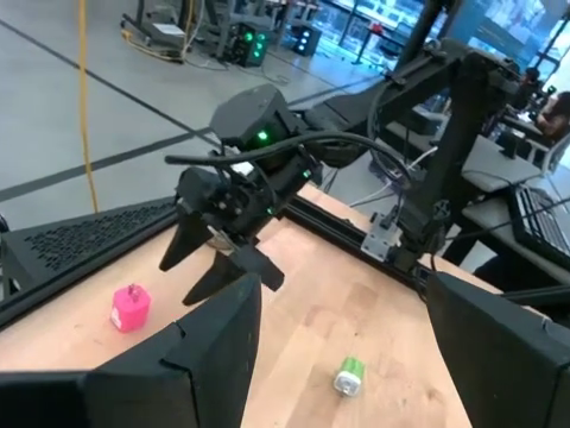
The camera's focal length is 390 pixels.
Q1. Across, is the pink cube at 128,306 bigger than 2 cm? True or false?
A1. true

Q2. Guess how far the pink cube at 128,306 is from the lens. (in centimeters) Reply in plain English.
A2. From where the picture was taken, the pink cube at 128,306 is about 42.4 cm away.

